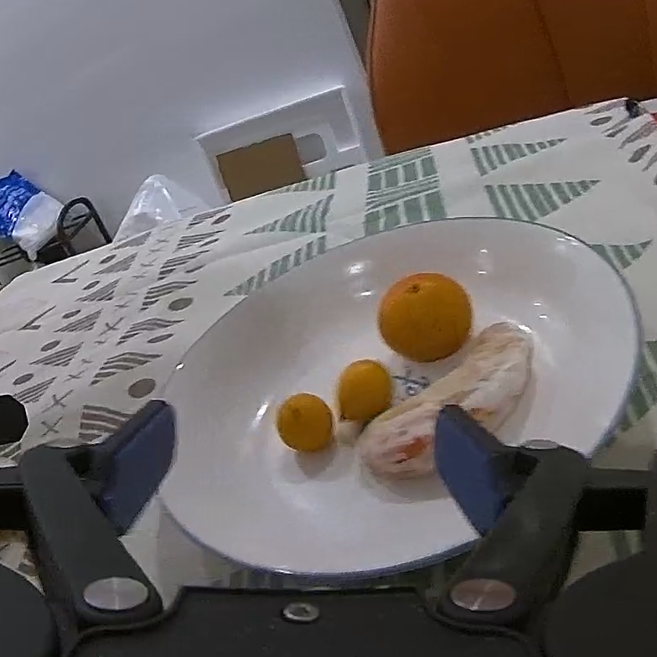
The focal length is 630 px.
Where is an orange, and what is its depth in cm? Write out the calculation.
Position in the image: (425, 318)
Endpoints: (378, 317), (472, 317)
Span in pixels = 472 - 378 = 94 px
Actual span: about 4.2 cm
Distance = focal length * actual span / span in pixels = 630 * 4.2 / 94 = 28.1 cm
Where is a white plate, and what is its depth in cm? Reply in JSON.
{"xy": [262, 503], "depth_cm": 23.7}
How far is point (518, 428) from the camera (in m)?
0.223
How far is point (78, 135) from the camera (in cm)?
190.3
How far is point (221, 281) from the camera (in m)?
0.438
